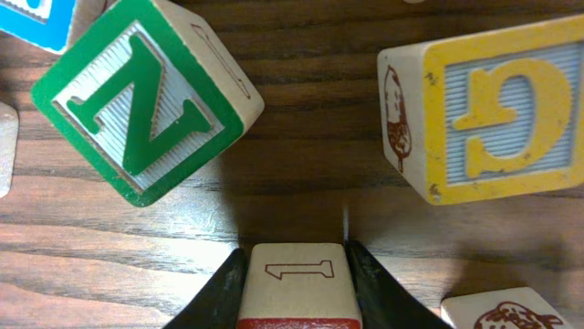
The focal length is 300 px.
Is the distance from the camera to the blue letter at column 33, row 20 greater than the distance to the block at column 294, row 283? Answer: No.
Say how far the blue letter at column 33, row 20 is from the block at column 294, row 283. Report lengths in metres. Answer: 0.076 metres.
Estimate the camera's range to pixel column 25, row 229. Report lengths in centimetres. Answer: 9.7 centimetres.
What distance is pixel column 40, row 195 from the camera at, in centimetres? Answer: 9.3 centimetres.
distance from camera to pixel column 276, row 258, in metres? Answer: 0.087 metres.
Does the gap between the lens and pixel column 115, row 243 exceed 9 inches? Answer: No.
